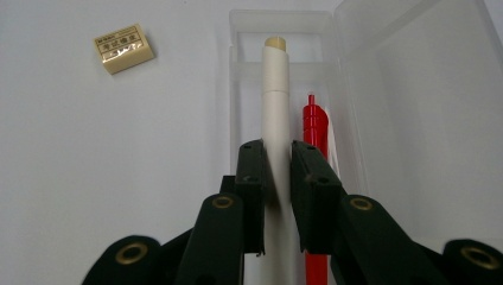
### If the white tube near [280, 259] and the cream eraser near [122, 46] were slid sideways until both sat on one line of sight from the camera, which would be hidden behind the other, the cream eraser or the white tube?
The cream eraser.

### Counting sideways only, which of the cream eraser or the white tube sits farther from the left side of the frame?
The white tube.

### If a radar at the camera scanned the scene, which of the white tube or the cream eraser would give the longer echo delay?
The cream eraser.

### If this photo were rotated a quarter turn counterclockwise, would the cream eraser end up below or above the white tube?
Below.

### Sorting by position in the frame with the lowest in the image listed first, which of the cream eraser or the white tube comes first?
The white tube.

